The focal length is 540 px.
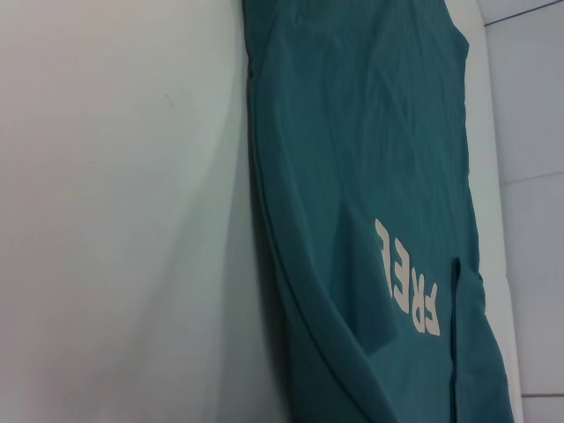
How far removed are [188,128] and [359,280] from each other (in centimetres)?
14.6

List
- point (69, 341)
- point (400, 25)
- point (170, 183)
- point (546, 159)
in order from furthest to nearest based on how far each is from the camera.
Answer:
1. point (546, 159)
2. point (400, 25)
3. point (170, 183)
4. point (69, 341)

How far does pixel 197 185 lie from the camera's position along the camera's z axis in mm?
211

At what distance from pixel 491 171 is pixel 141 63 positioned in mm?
851

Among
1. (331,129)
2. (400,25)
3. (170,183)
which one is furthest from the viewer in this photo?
(400,25)

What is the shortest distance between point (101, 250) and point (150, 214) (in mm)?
25

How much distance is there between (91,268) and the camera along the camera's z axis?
0.16m

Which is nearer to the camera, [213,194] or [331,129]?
[213,194]

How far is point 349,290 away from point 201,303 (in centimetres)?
12.6

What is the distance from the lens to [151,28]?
202 mm

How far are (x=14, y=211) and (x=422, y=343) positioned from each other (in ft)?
1.18

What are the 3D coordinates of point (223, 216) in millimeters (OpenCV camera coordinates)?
(-22, 0, 222)

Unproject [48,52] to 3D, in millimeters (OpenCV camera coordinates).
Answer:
(-67, -48, 159)

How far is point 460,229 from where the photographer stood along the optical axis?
620 millimetres

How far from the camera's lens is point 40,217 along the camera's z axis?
0.485 ft

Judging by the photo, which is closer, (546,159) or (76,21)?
(76,21)

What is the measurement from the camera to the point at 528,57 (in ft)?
3.59

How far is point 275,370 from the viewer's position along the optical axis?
238 mm

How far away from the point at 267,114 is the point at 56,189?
12.7 centimetres

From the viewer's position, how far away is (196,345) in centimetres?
19.5

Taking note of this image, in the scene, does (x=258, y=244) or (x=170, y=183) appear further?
(x=258, y=244)

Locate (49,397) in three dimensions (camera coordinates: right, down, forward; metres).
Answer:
(-0.059, 0.048, 0.142)

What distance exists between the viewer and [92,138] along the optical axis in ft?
0.55
